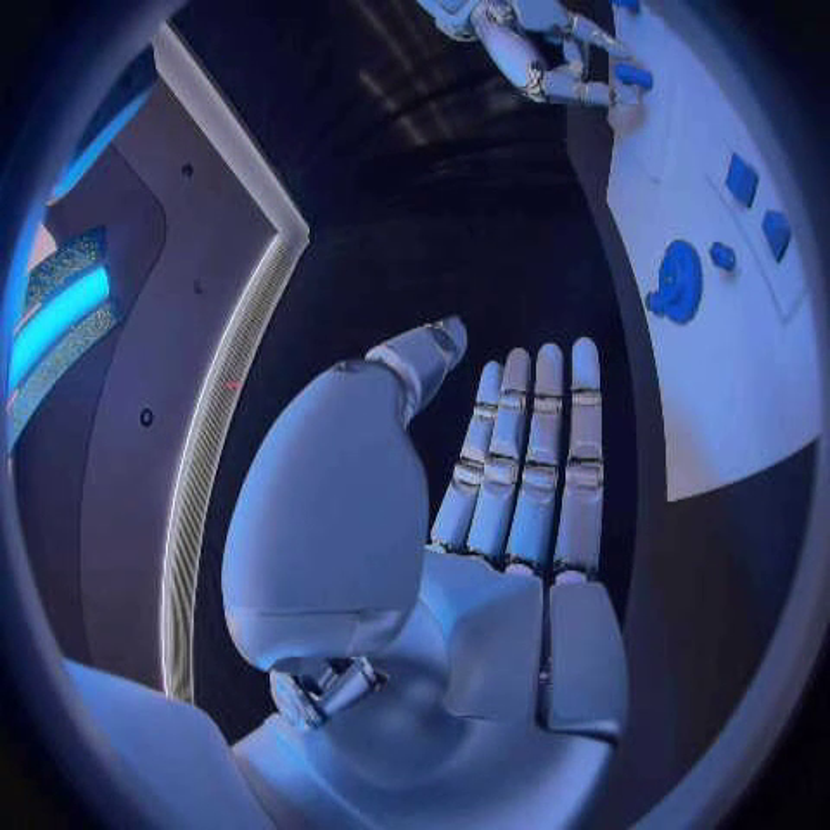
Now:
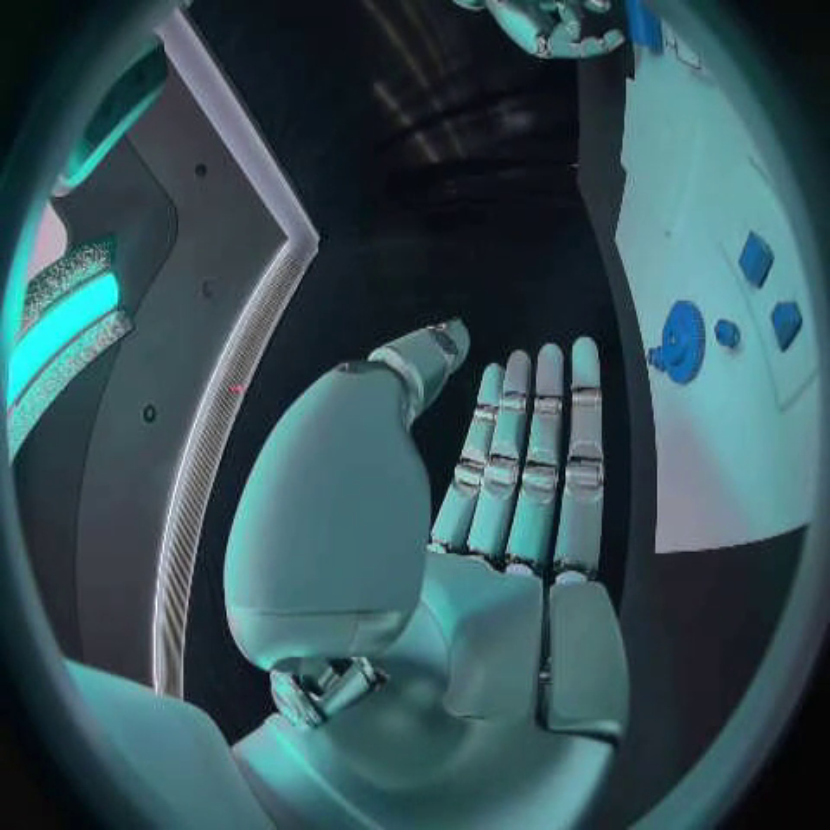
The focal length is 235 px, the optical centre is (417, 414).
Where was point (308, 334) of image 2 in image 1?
[302, 325]
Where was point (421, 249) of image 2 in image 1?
[412, 233]
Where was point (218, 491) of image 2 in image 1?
[218, 491]
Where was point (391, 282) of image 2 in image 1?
[384, 267]
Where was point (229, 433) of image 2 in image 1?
[226, 431]
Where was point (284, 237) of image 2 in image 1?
[274, 231]
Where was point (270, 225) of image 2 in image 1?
[259, 220]
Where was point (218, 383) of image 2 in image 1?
[215, 379]
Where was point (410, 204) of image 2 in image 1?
[400, 190]
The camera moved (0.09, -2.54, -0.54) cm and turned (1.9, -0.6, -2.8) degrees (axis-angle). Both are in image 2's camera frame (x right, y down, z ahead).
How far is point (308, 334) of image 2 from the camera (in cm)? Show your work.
Match in image 1: (302, 325)
Lens distortion: too large to triangulate
Depth by eye: about 108.0 cm
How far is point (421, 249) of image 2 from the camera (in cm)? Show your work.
Match in image 1: (412, 233)
Lens distortion: too large to triangulate
Depth by eye: about 97.7 cm
